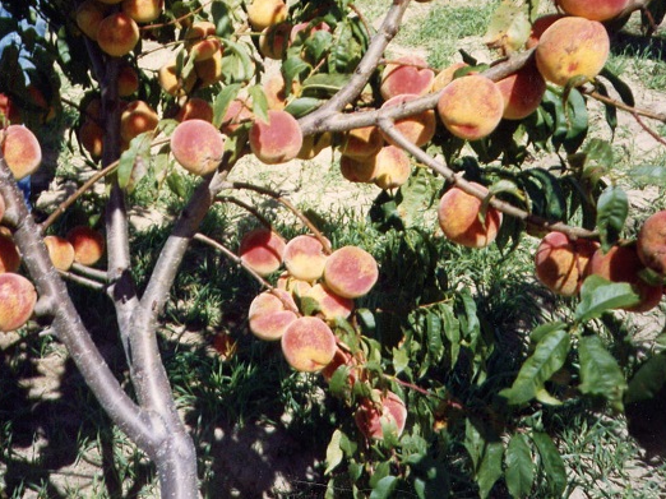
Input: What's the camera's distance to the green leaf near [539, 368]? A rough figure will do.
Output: Approximately 65 centimetres.
